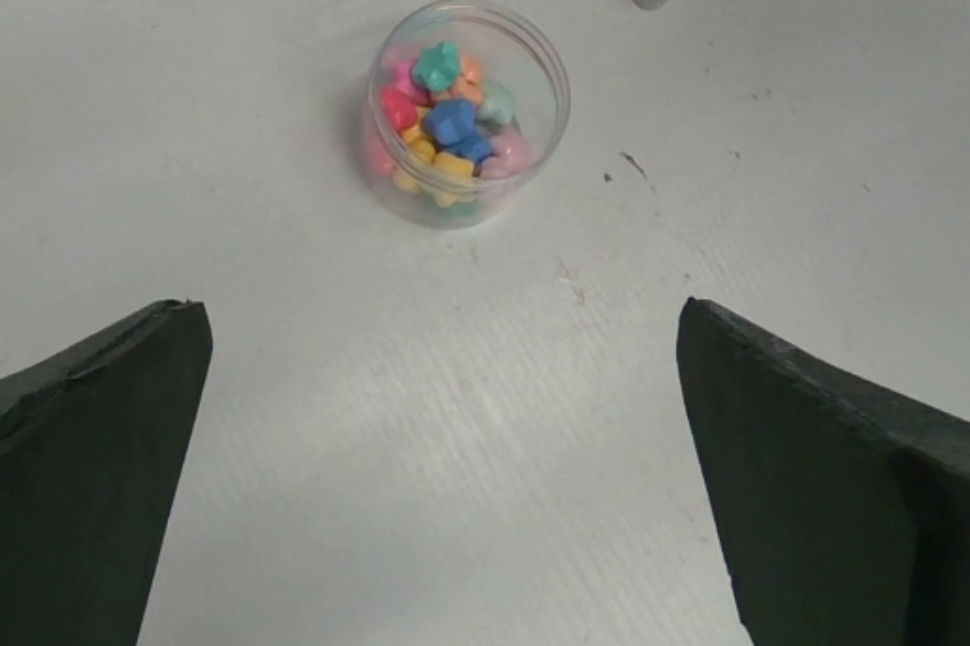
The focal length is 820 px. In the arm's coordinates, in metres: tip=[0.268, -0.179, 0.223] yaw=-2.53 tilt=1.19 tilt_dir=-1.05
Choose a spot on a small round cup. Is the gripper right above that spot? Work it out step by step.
Small round cup: at (443, 200)
Spot straight below the gripper: (338, 407)
Gap right in the picture ≈ 0.038 m
Gap up in the picture ≈ 0.084 m
Picture right, in the arm's axes = (cos(yaw), sin(yaw)) = (cos(-2.53), sin(-2.53)) = (-0.819, -0.574)
Picture up, in the arm's axes = (-sin(yaw), cos(yaw)) = (0.574, -0.819)
Move = gap right × picture right + gap up × picture up = 0.038 × (-0.819, -0.574) + 0.084 × (0.574, -0.819) = (0.017, -0.091) m
New position = tip + move = (0.268, -0.179) + (0.017, -0.091) = (0.285, -0.270) m
Distance to move = √(0.017² + (-0.091)²) = 0.093 m
Lined up (within 0.02 m)? 0.093 ≥ 0.02, so no
